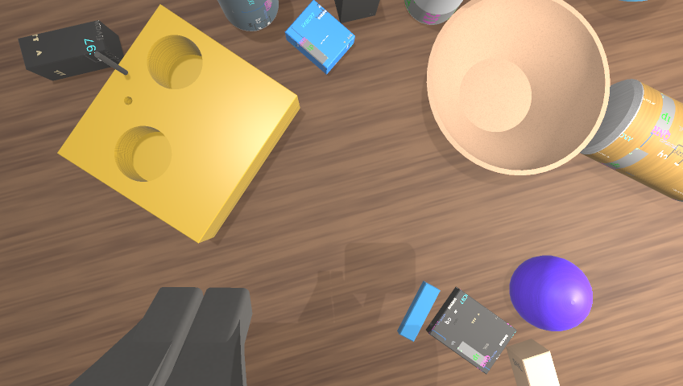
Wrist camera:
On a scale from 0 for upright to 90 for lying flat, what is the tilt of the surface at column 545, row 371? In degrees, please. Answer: Approx. 90 deg
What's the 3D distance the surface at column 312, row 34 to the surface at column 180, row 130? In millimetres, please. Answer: Approx. 147 mm
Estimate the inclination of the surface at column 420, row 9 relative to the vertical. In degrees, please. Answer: Approx. 0 deg
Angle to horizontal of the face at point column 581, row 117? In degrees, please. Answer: Approx. 54 deg
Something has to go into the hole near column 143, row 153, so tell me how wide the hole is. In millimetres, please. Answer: Approx. 46 mm
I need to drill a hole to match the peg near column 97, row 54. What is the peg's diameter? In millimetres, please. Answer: Approx. 4 mm
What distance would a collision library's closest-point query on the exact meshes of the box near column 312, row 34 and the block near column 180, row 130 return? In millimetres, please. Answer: Approx. 41 mm
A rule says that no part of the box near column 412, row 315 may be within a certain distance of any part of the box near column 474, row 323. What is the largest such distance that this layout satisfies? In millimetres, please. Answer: Approx. 9 mm
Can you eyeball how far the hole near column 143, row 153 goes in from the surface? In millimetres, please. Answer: Approx. 30 mm
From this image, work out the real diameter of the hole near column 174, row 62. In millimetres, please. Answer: Approx. 45 mm
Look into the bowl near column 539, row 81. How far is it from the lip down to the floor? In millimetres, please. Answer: Approx. 46 mm
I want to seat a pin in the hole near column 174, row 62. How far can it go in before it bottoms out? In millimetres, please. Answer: Approx. 46 mm
